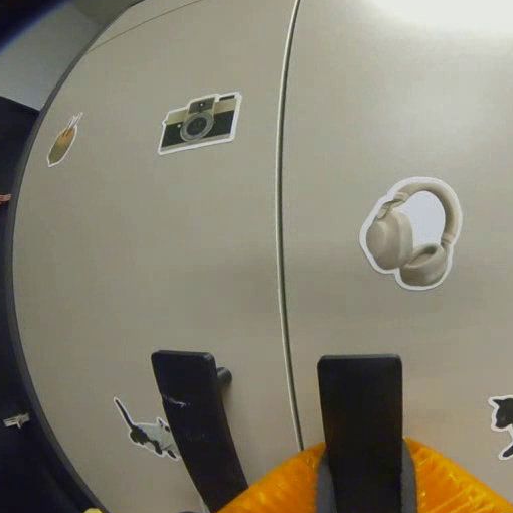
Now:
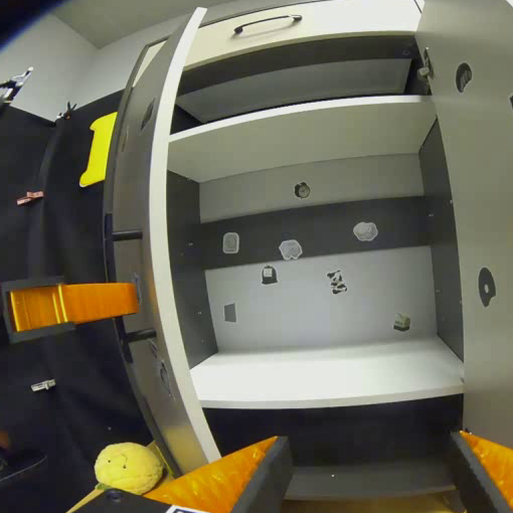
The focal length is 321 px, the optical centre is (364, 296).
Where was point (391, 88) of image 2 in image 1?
hidden
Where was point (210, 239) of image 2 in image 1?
hidden
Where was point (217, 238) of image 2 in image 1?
hidden
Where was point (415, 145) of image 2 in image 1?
hidden
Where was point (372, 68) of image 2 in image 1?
hidden
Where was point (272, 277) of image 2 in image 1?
hidden
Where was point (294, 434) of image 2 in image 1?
out of view
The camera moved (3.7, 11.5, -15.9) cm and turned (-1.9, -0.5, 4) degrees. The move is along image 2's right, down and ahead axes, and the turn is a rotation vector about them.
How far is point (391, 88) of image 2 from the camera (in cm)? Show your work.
In image 1: hidden, so can't triangulate
Estimated depth ~ 55.1 cm
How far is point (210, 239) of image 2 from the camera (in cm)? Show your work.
In image 1: hidden, so can't triangulate
Estimated depth ~ 62.1 cm
